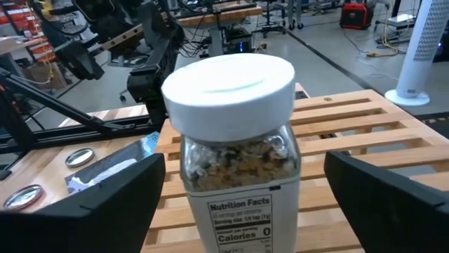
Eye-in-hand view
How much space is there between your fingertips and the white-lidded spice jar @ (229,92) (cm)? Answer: 5.2
